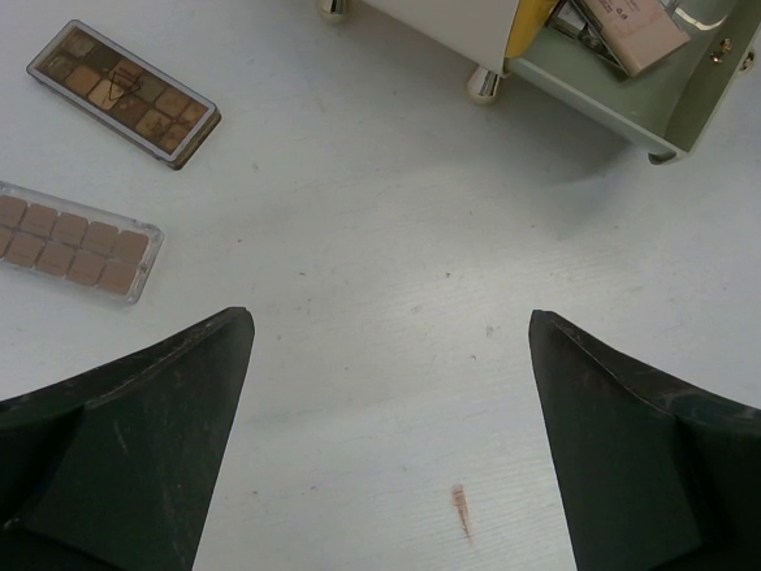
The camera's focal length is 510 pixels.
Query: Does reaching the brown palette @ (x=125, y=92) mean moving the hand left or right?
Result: Left for the brown palette @ (x=125, y=92).
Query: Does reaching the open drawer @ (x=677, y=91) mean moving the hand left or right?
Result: Right for the open drawer @ (x=677, y=91).
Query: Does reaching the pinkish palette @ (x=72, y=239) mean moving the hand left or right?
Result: Left for the pinkish palette @ (x=72, y=239).
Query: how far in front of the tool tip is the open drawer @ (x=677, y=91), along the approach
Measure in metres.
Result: I'd say 0.235m.
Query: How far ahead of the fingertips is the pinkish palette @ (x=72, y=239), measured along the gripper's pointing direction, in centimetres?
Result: I'd say 13.1cm.
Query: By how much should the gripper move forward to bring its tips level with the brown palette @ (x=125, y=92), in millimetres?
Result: 230mm or so.
